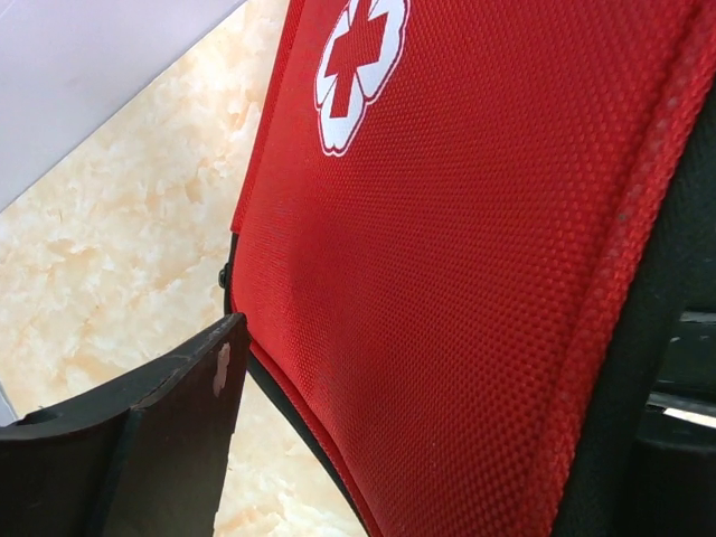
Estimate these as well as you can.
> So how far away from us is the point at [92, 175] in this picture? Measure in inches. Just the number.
15.1
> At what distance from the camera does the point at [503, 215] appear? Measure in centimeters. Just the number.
8.0
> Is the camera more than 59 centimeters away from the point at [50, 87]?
no
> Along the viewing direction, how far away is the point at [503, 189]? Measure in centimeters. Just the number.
8.1
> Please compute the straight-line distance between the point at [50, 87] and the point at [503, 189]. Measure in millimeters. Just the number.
355
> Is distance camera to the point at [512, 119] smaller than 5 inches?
yes
